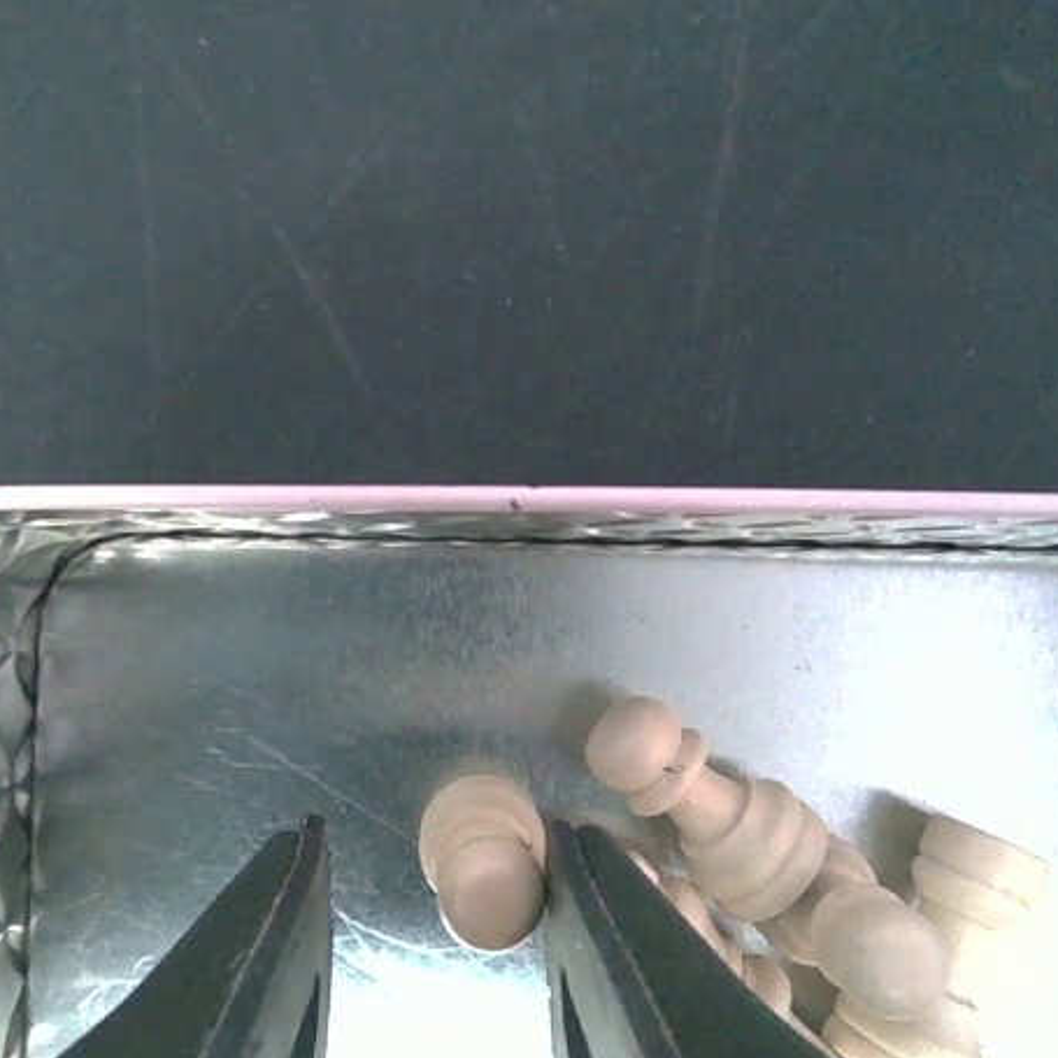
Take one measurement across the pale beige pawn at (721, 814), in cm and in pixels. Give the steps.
Actual size ≈ 3.0 cm
Endpoints: (614, 707), (801, 894)
Apparent size = √((801 − 614)² + (894 − 707)²) = 264 px
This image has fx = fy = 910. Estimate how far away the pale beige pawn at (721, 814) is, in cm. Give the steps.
Distance = focal length × actual size / apparent size = 910 × 3.0 / 264 = 10.3 cm
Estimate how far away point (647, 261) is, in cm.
12.6
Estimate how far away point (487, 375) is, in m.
0.125
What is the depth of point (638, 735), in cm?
10.6
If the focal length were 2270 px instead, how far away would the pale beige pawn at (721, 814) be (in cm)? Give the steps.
Distance = focal length × actual size / apparent size = 2270 × 3.0 / 264 = 25.8 cm
